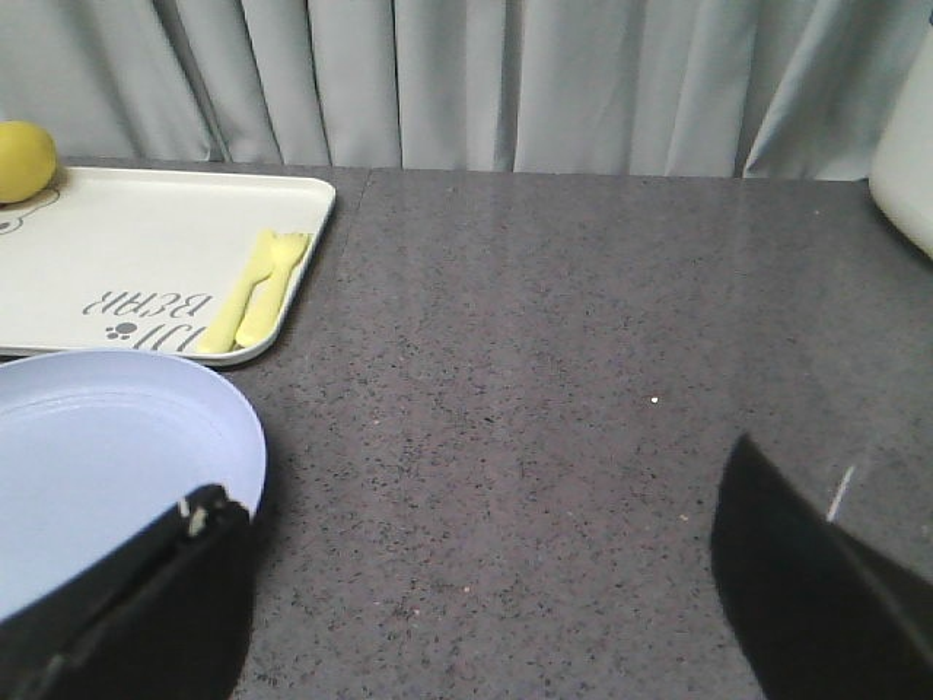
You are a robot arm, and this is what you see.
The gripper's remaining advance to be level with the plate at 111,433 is 268 mm.
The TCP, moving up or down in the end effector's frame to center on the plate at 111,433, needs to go 128 mm down.
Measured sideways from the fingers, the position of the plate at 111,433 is 205 mm left.
